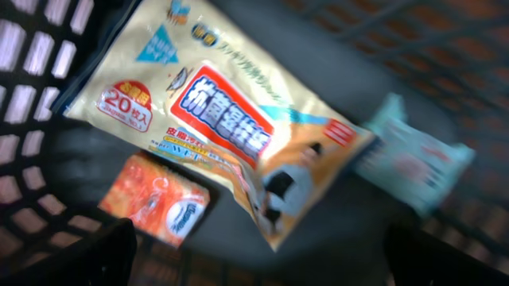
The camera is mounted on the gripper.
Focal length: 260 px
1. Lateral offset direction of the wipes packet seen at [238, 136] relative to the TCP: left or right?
left
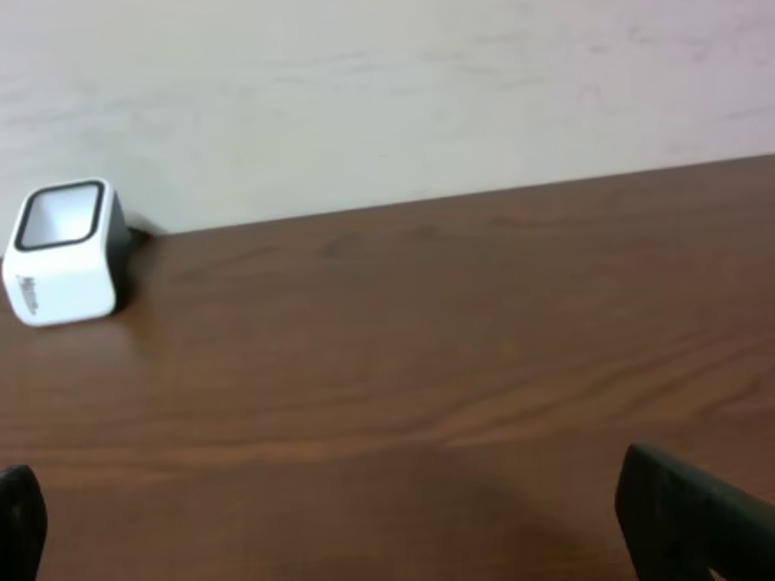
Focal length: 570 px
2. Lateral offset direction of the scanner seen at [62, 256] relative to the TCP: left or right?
left
